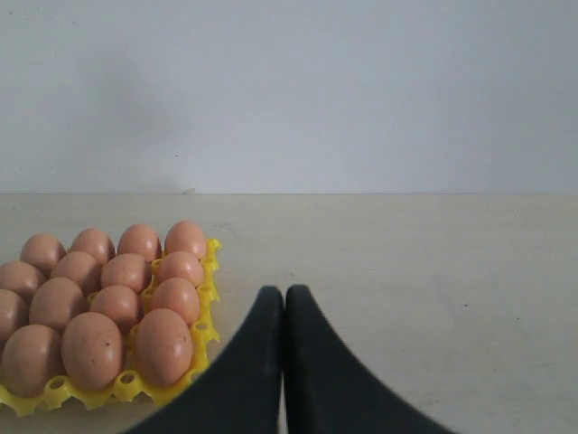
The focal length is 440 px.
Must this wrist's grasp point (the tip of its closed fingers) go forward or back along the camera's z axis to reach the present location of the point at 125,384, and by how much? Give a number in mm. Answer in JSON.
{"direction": "forward", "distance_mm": 192}

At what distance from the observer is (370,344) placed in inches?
15.65

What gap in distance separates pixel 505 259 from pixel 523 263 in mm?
18

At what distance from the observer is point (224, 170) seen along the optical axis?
687 mm

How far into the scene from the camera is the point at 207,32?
0.597 meters

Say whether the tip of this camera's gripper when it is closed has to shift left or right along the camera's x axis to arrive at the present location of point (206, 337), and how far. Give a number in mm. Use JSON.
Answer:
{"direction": "left", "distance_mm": 65}

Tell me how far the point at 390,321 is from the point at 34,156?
59.8 cm

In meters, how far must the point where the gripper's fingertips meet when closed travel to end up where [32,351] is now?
0.279

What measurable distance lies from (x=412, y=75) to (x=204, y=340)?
0.436m

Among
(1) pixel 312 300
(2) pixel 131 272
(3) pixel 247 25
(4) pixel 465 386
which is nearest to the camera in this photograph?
(1) pixel 312 300

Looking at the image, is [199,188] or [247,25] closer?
[247,25]

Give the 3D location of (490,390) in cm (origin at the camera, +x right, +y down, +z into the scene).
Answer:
(15.8, 14.9, 35.0)

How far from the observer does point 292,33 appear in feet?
1.930

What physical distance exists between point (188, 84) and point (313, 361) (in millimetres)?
601

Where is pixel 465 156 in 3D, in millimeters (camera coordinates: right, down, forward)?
(256, -60, 645)

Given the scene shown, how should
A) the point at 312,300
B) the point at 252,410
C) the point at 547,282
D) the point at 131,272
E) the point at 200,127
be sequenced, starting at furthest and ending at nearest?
the point at 200,127 > the point at 547,282 > the point at 131,272 > the point at 312,300 > the point at 252,410

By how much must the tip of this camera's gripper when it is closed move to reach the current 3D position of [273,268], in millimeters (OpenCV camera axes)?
(-16, 49, 390)

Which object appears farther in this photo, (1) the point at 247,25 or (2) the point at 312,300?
(1) the point at 247,25

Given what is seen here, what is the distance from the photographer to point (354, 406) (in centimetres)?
6.7

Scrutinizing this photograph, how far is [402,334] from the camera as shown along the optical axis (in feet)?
1.334

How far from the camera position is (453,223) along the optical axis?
0.591 meters

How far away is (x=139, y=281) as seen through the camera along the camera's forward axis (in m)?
0.403

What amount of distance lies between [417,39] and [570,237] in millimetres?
311

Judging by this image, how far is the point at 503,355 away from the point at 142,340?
0.970 feet

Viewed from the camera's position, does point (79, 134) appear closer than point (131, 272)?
No

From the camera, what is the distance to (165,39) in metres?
0.606

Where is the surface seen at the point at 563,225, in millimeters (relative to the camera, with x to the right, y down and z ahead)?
(353, 35, 576)
